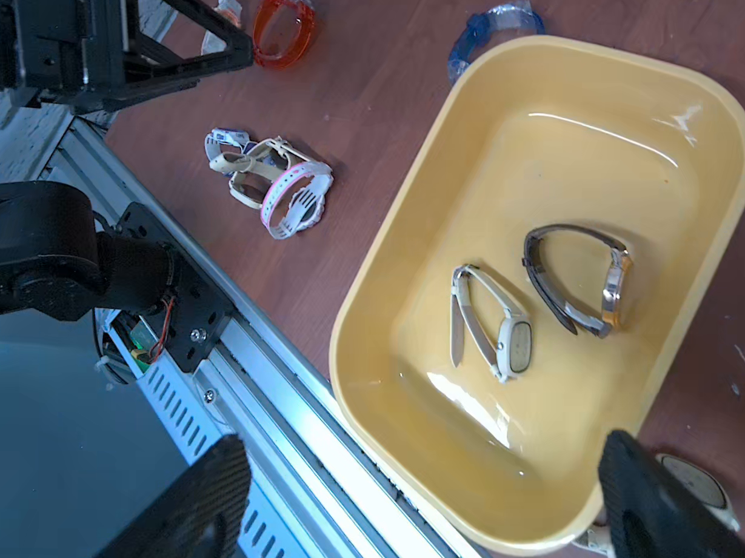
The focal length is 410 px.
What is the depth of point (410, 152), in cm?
33.4
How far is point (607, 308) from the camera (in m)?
0.224
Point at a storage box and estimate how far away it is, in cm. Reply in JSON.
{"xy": [732, 197], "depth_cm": 19.0}
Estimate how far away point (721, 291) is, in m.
0.237
